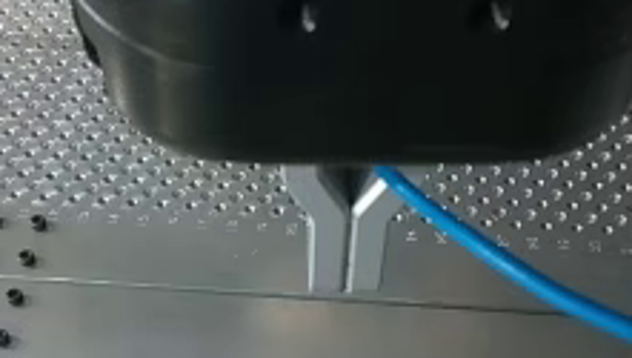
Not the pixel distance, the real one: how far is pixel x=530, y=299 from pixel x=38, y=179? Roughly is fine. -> The distance of pixel x=530, y=299 from pixel x=38, y=179 is about 0.34 m.
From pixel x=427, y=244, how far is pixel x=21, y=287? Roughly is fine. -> The Euclidean distance from pixel x=427, y=244 to pixel x=21, y=287 measures 0.26 m.
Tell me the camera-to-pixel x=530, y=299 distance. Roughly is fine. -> Pixel x=530, y=299 appears at a camera distance of 0.55 m.
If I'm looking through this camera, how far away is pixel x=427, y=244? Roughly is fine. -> Measured from the camera, pixel x=427, y=244 is 0.57 m away.
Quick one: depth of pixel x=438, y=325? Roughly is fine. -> The estimated depth of pixel x=438, y=325 from the camera is 0.53 m.
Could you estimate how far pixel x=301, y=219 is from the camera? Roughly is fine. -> From the lens, pixel x=301, y=219 is about 0.58 m away.
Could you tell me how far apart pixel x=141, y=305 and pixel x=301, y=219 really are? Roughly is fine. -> The vector from pixel x=141, y=305 to pixel x=301, y=219 has a length of 0.12 m.
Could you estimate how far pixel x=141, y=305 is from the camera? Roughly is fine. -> From the viewpoint of this photo, pixel x=141, y=305 is 0.53 m away.
